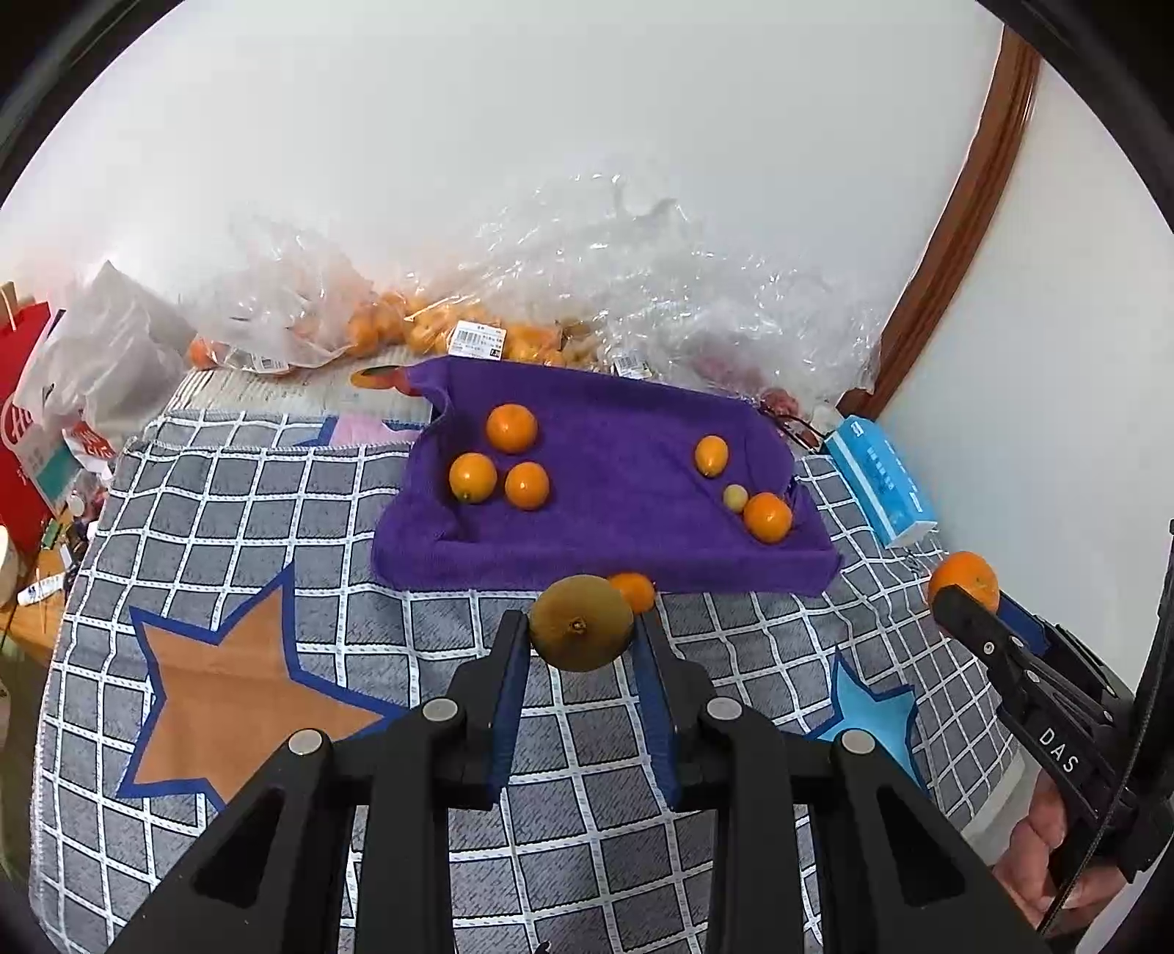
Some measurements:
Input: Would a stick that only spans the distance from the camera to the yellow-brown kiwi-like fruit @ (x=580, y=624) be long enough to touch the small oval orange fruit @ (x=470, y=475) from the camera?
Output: no
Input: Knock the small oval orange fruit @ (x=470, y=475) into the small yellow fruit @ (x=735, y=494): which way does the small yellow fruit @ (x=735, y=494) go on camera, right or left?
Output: right
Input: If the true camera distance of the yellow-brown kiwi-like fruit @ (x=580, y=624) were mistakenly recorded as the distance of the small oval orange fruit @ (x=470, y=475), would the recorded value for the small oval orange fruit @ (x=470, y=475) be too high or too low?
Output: too low
